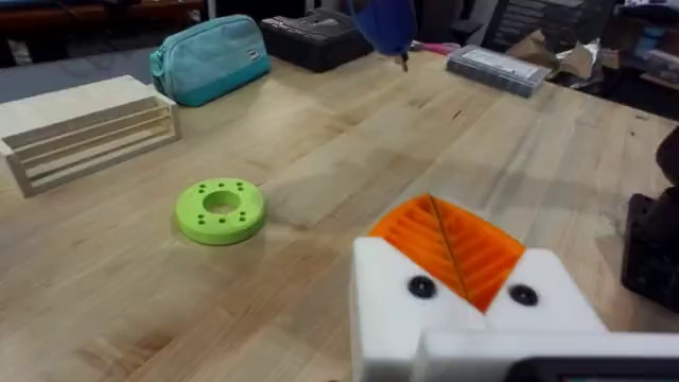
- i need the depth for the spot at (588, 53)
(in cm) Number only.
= 139.5
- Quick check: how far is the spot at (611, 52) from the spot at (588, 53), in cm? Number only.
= 16.6
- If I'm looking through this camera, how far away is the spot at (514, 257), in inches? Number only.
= 5.1
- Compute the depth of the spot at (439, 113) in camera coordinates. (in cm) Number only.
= 67.6
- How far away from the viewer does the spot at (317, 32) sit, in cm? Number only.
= 74.6
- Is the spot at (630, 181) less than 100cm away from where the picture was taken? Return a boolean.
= True
